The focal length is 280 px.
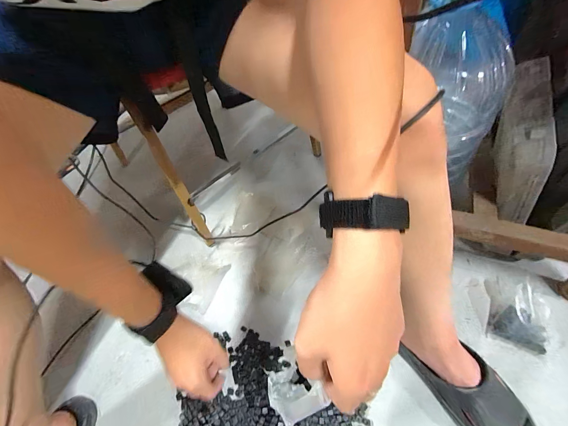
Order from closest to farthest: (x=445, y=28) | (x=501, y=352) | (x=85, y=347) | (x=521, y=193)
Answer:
(x=445, y=28), (x=521, y=193), (x=501, y=352), (x=85, y=347)

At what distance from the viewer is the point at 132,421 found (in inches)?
20.26

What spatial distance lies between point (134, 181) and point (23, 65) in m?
0.684

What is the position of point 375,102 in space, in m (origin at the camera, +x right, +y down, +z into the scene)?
(0.065, -0.079, 0.198)

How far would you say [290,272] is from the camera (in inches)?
25.47

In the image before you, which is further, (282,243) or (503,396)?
(282,243)

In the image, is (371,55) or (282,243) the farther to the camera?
(282,243)

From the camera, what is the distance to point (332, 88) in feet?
0.680

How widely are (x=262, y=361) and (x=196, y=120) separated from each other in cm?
63.0

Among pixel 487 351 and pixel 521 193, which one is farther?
pixel 487 351

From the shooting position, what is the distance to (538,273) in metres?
0.604

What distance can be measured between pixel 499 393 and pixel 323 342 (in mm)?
451

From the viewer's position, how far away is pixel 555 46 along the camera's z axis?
0.577 m

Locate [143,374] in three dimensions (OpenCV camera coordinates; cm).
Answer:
(-27.8, 32.0, 55.2)

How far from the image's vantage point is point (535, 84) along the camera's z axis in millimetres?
537

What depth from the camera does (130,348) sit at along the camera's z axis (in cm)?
57.7

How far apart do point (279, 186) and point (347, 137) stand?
64.1 cm

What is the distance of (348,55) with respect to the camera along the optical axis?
0.672 feet

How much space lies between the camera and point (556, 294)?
0.565 m

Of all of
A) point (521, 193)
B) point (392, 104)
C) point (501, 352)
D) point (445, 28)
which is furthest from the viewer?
point (501, 352)

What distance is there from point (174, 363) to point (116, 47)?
16.31 inches

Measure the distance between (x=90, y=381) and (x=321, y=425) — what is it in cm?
45.1

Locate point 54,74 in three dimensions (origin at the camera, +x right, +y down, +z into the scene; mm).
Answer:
(-277, -167, 337)
